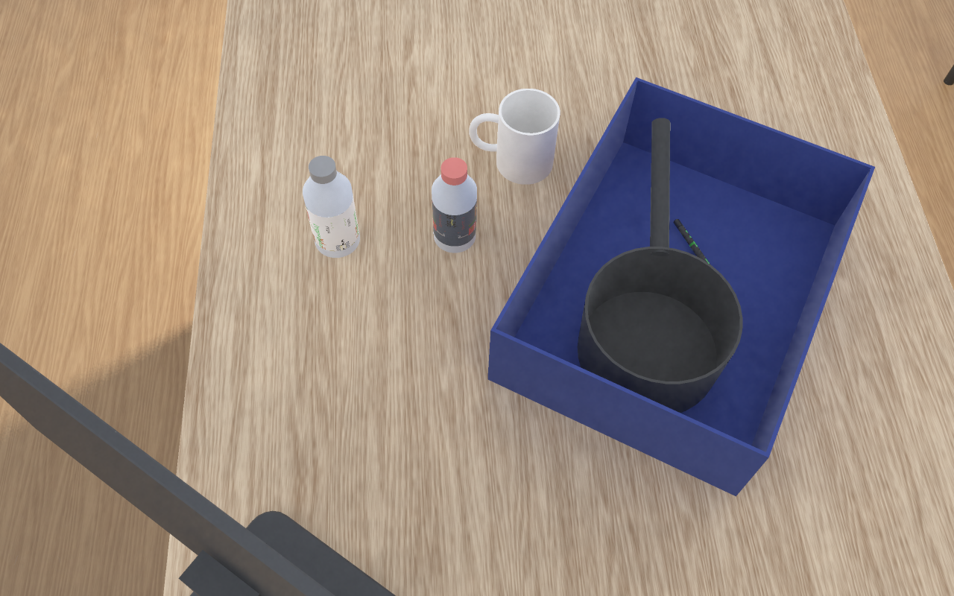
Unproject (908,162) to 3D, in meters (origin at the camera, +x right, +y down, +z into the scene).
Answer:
(1.144, -0.361, 2.397)

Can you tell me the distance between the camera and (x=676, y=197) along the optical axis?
1.170m

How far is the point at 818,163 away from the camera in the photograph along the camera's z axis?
108.3cm

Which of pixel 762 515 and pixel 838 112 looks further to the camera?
pixel 838 112

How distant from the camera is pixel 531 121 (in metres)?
1.180

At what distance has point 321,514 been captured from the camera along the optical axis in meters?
0.957

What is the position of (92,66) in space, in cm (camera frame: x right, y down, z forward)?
(-107.3, -64.6, 252.4)

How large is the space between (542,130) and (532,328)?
282 millimetres

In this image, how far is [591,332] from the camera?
0.961 meters

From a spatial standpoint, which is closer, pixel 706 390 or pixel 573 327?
pixel 706 390

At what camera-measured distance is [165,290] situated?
7.104 ft

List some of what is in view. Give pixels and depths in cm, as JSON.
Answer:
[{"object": "bottle", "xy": [454, 207], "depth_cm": 104.3}, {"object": "pot", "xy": [659, 310], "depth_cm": 108.1}]

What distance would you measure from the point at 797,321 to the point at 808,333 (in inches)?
5.27

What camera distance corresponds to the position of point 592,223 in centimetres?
114.7

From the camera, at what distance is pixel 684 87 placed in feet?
4.168

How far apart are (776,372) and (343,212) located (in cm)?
53.4

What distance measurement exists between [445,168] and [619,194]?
26.8 centimetres

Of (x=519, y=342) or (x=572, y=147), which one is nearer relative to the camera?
(x=519, y=342)
